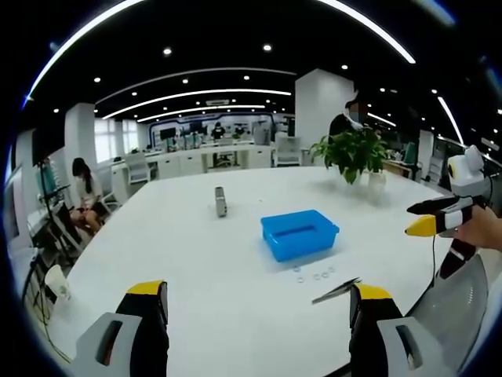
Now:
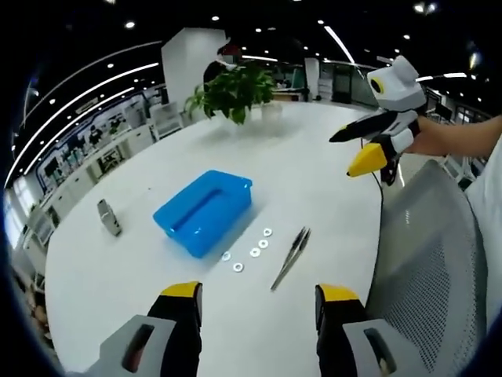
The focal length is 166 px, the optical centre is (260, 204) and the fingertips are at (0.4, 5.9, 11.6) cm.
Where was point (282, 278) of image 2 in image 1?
[324, 300]
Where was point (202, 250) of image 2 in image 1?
[283, 258]
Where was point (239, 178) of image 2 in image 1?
[331, 223]
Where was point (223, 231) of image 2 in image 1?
[303, 253]
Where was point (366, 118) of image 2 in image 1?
[439, 199]
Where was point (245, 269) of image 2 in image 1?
[304, 283]
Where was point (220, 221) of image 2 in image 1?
[306, 245]
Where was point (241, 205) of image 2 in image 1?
[324, 244]
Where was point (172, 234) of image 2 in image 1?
[268, 238]
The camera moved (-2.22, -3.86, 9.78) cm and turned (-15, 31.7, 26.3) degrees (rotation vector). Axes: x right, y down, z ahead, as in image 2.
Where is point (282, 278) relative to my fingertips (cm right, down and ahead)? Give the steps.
In image 1: (324, 300)
Lens distortion: too large to triangulate
Estimated depth ≈ 21.4 cm
Right of the camera ≈ 3.1 cm
Down from the camera ≈ 10.3 cm
From the fingertips = (right, down, depth) - fingertips = (3.1, 10.3, 21.4) - (0.4, 5.9, 11.6) = (2.7, 4.4, 9.8) cm
Would the fingertips close on that exact spot? no
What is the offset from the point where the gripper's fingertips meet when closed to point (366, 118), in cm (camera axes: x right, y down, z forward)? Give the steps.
In image 1: (439, 199)
Lens distortion: too large to triangulate
Estimated depth ≈ 19.7 cm
Right of the camera ≈ 16.8 cm
Down from the camera ≈ -13.7 cm
From the fingertips = (right, down, depth) - fingertips = (16.8, -13.7, 19.7) - (0.4, 5.9, 11.6) = (16.4, -19.6, 8.1) cm
Would the fingertips close on that exact spot? no
